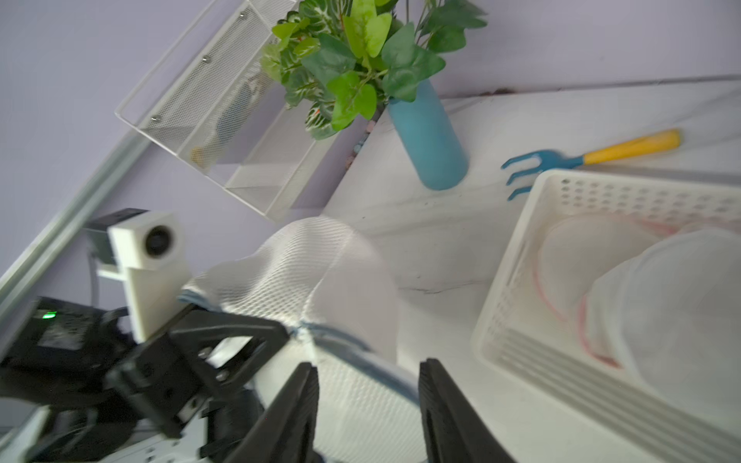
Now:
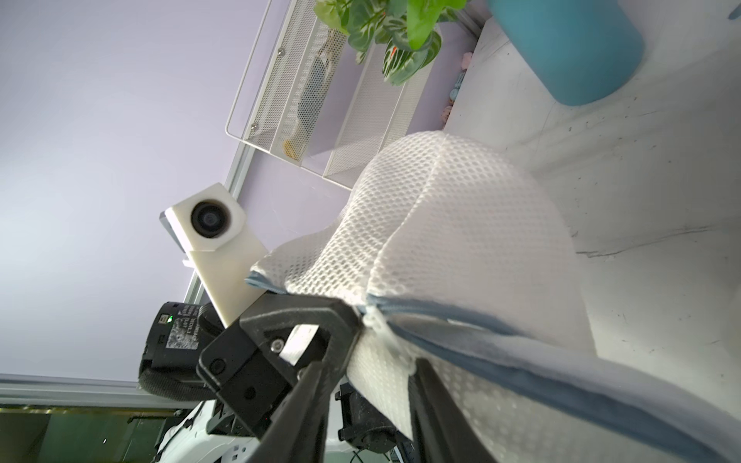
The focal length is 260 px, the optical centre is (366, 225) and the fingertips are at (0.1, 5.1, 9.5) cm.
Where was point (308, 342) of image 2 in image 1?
[239, 350]
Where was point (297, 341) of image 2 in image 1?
[227, 348]
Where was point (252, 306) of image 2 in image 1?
[176, 318]
